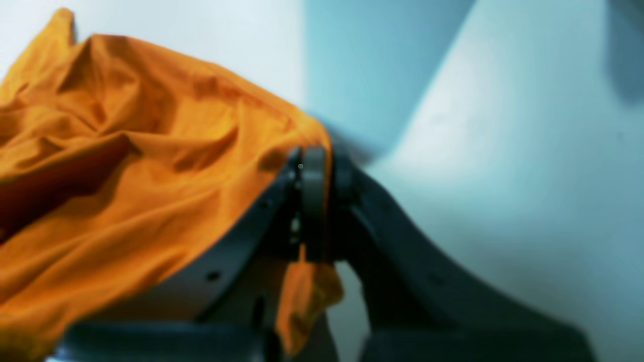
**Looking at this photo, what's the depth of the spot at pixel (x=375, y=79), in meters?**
It's roughly 0.198 m from the lens.

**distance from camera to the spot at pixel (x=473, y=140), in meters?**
I'd say 0.178 m.

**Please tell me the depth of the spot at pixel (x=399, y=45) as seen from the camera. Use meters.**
Somewhere near 0.201 m.

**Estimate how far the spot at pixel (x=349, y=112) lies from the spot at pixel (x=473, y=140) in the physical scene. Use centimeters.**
I'd say 8.3 cm.

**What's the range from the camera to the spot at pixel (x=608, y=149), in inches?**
Somewhere near 6.4 in.

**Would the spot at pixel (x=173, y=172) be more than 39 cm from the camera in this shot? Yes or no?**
No

